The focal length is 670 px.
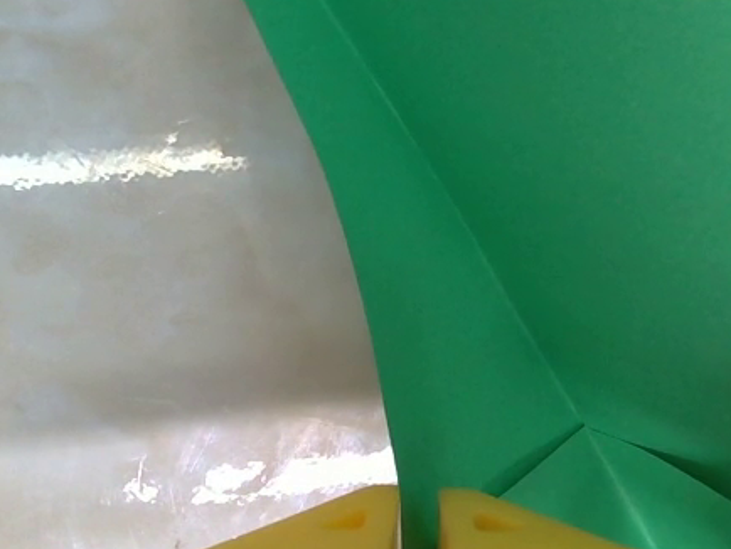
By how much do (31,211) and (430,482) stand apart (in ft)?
0.261

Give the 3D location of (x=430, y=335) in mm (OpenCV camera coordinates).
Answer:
(11, 11, 114)

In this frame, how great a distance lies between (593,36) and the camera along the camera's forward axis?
98 millimetres

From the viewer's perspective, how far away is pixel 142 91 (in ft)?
0.365

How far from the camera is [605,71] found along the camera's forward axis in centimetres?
10.0

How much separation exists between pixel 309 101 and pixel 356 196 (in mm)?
17

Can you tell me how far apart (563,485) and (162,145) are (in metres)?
0.092

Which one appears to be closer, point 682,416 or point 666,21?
point 666,21

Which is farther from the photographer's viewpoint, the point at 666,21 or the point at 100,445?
the point at 100,445

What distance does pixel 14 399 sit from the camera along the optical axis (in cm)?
12.1

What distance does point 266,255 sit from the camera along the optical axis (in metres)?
0.119

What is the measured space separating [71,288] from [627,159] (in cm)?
9.6

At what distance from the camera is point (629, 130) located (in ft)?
0.336

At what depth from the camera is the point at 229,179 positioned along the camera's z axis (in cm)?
11.5

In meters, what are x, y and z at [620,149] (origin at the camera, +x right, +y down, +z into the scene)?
(0.041, -0.020, 0.104)

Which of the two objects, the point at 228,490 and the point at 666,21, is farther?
the point at 228,490

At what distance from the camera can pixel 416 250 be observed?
11.5cm

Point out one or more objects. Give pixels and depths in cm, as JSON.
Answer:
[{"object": "paper plane", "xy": [613, 204], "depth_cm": 10.7}]
